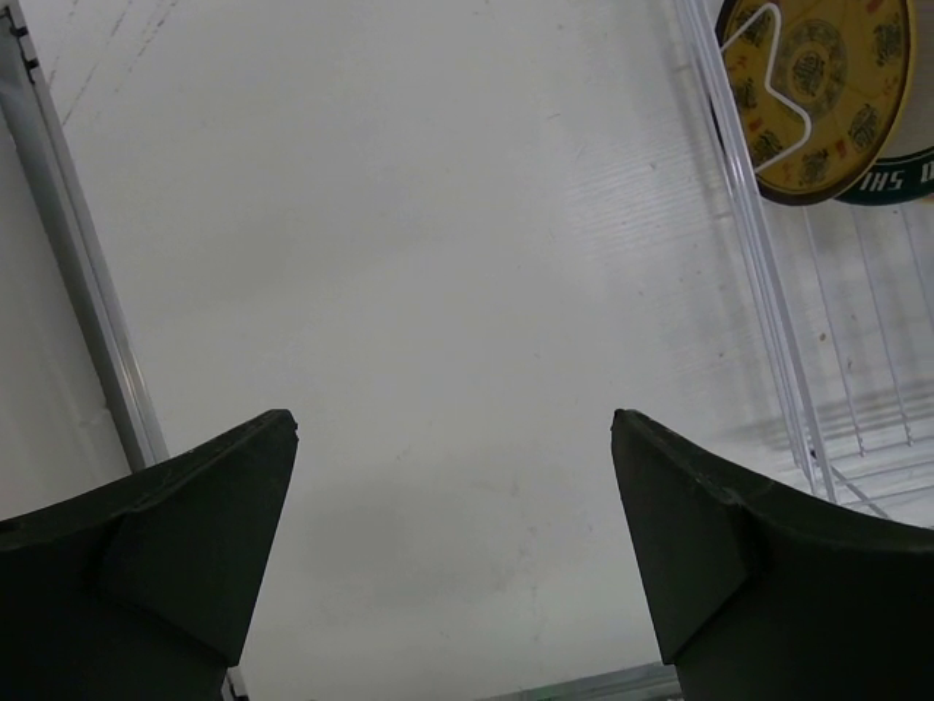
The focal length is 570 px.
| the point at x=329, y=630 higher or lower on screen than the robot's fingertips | lower |
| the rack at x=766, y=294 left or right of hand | right |
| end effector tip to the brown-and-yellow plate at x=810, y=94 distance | 32.2 cm |
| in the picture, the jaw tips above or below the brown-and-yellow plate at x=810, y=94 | below |
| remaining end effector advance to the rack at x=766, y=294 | 21.1 cm |
